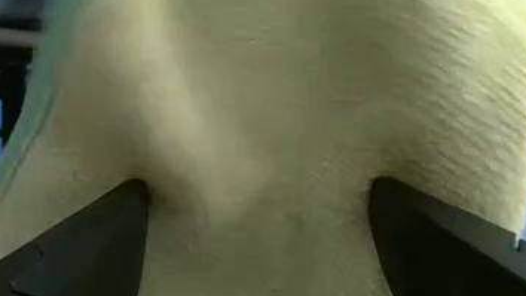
am I lined up on the cloth at x=291, y=51 to within 0.02 m
Answer yes or no.
No
Quick one: depth of the cloth at x=291, y=51? Tell me briefly.
The cloth at x=291, y=51 has a depth from the camera of 0.104 m.
